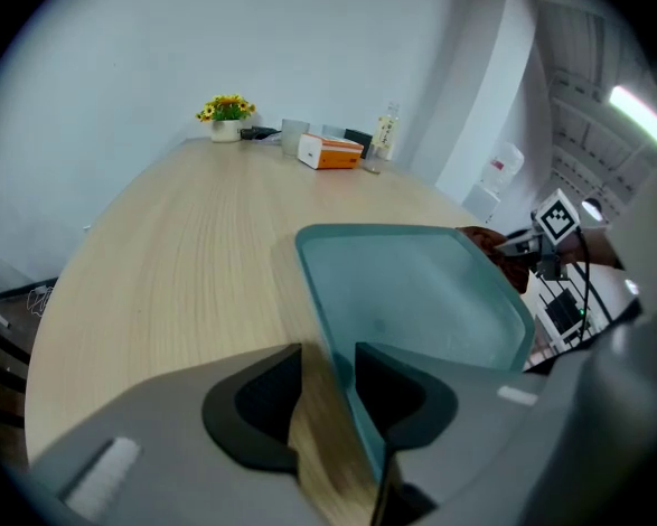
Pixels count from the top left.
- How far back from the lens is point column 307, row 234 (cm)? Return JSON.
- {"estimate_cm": 19.2}
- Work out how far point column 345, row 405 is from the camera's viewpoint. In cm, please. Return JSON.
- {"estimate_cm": 8.9}
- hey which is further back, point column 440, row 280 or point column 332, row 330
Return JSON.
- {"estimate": "point column 440, row 280"}
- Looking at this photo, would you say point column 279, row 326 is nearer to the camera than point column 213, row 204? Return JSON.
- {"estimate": true}
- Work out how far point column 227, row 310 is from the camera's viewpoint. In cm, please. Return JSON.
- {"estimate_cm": 11.6}
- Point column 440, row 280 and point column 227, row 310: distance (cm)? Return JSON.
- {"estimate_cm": 23.9}
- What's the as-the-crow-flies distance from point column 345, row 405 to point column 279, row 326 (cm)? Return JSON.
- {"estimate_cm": 7.2}
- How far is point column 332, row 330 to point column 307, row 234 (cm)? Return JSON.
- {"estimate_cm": 11.2}
